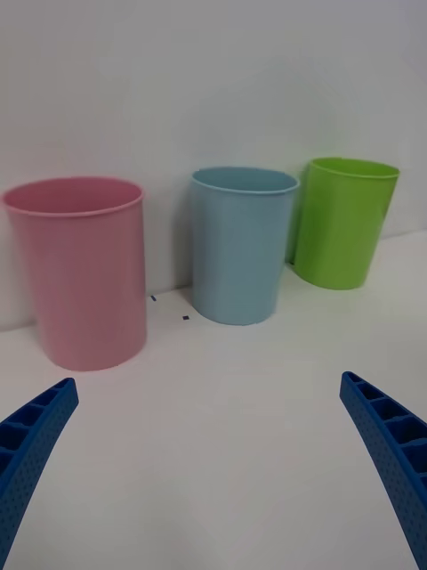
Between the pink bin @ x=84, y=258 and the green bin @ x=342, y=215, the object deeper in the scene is the green bin.
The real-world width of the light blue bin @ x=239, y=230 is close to 6 in.
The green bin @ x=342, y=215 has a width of 6 in.
